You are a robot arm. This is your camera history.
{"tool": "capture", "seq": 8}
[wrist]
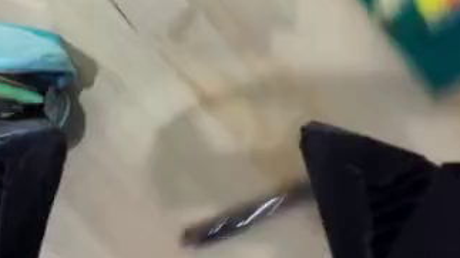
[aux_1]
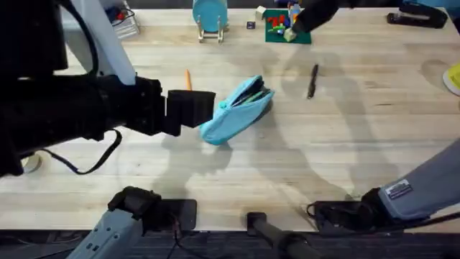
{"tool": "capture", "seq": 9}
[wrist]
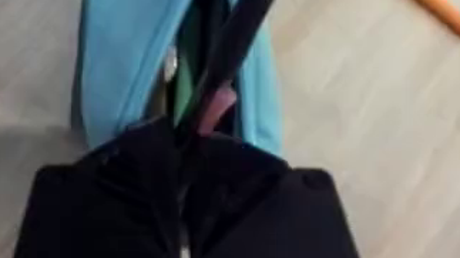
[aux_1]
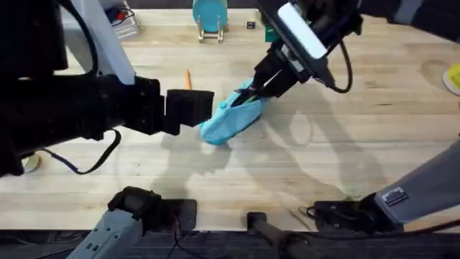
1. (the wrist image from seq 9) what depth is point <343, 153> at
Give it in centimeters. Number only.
35.4
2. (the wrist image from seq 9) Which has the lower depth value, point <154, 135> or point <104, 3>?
point <154, 135>
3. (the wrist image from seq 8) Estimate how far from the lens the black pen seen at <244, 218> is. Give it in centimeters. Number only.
40.6
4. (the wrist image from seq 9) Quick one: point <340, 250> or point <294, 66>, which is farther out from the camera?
point <294, 66>
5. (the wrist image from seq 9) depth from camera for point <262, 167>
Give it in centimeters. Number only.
16.9
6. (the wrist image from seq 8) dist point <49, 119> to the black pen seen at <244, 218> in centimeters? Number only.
16.5
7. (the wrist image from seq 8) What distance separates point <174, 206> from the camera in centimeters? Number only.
41.3
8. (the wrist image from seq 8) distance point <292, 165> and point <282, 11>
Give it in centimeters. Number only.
11.7
